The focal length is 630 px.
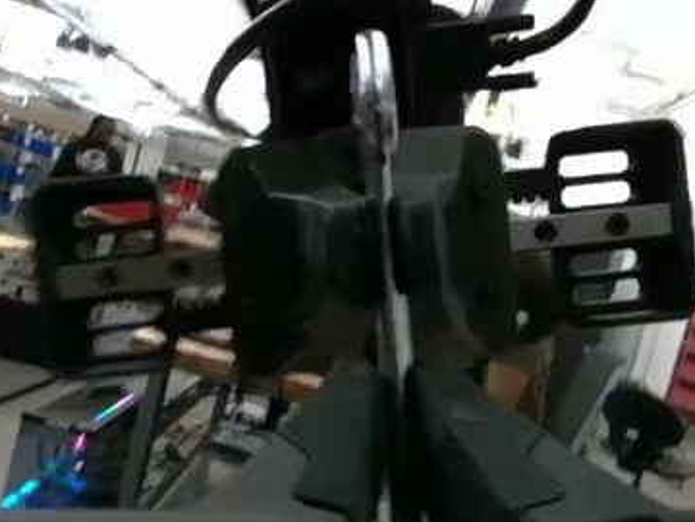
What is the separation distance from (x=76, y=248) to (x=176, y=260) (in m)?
0.03

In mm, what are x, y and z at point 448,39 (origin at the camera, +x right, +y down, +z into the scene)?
(32, -70, 201)

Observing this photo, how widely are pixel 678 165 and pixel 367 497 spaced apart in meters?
0.16

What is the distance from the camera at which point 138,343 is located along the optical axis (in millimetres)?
183

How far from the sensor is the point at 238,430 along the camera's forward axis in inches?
132.46

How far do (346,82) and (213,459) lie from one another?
308.4cm

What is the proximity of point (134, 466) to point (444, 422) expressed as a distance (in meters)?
2.21

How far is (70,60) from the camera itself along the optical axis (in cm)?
479.8

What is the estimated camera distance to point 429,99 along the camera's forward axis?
0.20 metres

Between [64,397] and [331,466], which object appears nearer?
[331,466]

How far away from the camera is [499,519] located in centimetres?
6.3

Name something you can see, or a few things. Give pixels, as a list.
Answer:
- thin silver wrench (387,213)

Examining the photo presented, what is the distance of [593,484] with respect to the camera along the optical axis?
0.205 ft

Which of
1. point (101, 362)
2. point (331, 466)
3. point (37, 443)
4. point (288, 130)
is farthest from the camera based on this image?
point (37, 443)

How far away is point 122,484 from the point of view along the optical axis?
2.07 meters

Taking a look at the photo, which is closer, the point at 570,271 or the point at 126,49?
the point at 570,271

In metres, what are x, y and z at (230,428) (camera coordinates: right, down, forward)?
(-0.638, 0.911, 3.374)

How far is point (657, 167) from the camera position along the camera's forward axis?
186mm
